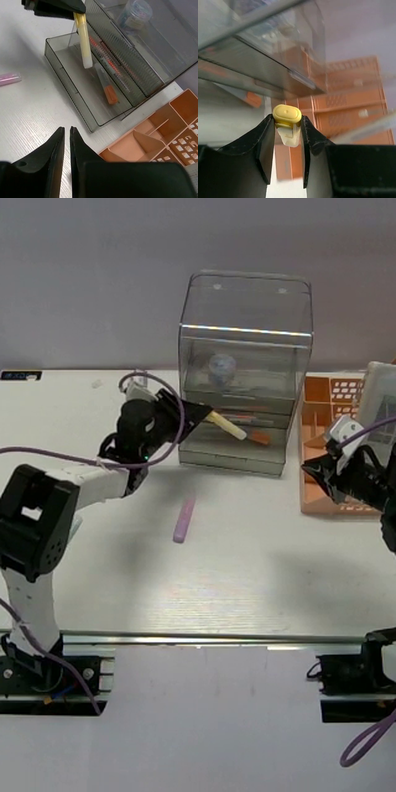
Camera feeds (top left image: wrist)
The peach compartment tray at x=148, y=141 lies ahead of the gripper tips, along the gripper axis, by 10.5cm.
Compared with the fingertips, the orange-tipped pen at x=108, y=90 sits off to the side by 8.6cm right.
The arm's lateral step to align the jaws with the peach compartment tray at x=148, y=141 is 15.7cm right.
